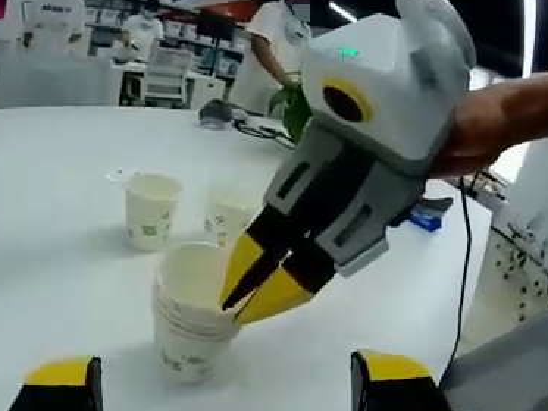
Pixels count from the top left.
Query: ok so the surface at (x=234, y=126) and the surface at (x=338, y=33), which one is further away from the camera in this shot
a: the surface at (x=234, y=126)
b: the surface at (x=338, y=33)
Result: a
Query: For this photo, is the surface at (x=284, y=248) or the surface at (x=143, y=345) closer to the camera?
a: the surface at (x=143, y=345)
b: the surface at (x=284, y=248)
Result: b
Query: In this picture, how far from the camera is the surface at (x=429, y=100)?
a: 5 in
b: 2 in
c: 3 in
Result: a
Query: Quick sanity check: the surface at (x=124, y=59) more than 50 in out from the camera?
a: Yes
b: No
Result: a
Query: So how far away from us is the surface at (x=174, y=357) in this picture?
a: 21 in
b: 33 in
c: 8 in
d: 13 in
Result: c
